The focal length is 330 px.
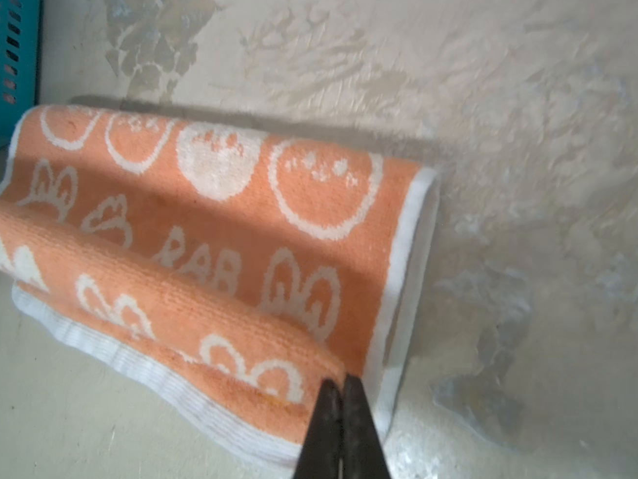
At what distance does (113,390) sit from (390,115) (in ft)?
0.69

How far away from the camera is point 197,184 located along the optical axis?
0.16 m

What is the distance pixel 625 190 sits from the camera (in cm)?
10.2

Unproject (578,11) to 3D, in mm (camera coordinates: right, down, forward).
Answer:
(95, -78, 109)

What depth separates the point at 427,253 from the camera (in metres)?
0.13

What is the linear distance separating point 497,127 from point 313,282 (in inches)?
3.57

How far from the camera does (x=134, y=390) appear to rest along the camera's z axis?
7.76 inches

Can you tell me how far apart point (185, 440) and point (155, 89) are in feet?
0.62

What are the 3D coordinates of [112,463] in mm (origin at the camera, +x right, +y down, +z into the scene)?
(-114, 116, 201)

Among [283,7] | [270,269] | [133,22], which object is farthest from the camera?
[133,22]

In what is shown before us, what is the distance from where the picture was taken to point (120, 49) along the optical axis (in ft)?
0.74

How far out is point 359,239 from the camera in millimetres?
121

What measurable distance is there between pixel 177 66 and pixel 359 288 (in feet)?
0.56

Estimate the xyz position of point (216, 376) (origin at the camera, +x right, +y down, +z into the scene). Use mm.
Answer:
(-44, 56, 153)

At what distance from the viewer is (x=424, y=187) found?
109 millimetres

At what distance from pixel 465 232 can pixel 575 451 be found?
74 mm

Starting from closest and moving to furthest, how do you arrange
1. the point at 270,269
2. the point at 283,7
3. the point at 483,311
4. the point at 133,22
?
the point at 483,311 < the point at 270,269 < the point at 283,7 < the point at 133,22

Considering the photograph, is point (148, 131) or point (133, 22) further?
point (133, 22)

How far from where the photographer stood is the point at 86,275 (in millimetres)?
140

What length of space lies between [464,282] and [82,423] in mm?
233

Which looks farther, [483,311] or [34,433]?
[34,433]

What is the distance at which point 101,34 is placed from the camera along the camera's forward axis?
23.7 centimetres

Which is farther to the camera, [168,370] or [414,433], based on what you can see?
[168,370]
